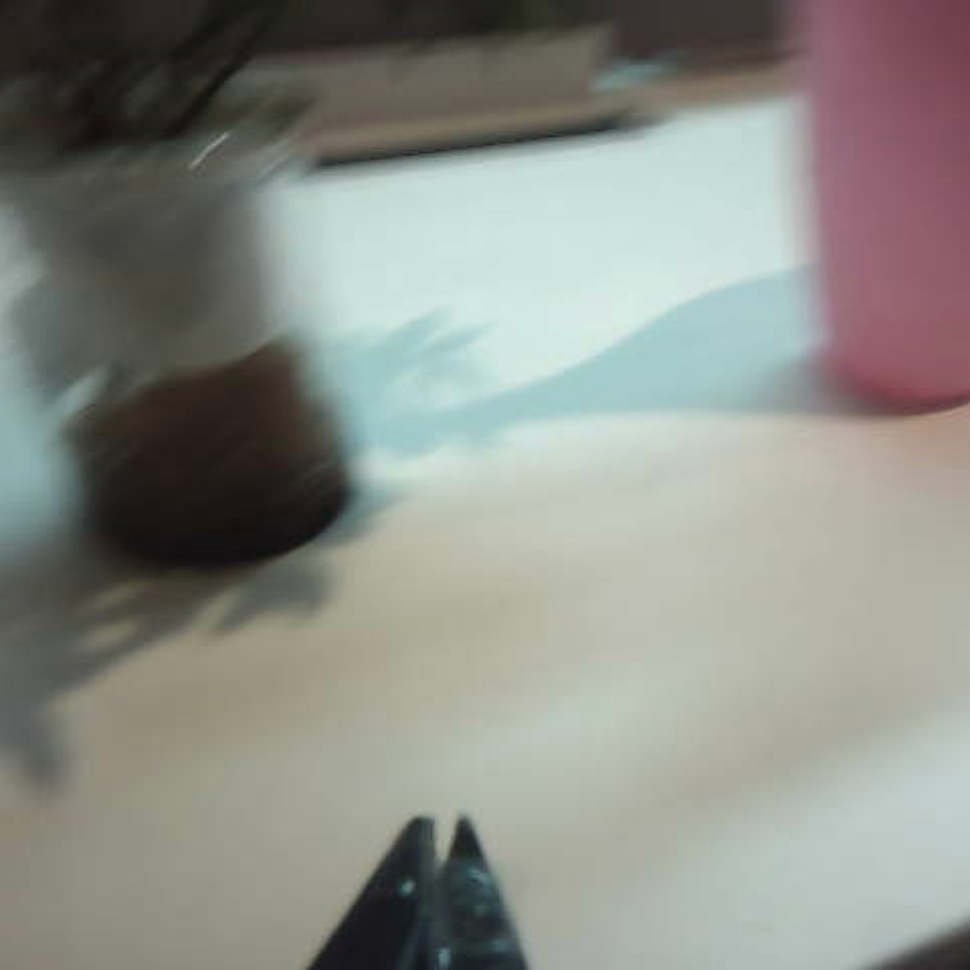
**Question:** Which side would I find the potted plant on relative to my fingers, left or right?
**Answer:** left

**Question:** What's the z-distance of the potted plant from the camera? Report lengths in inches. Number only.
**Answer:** 11.3

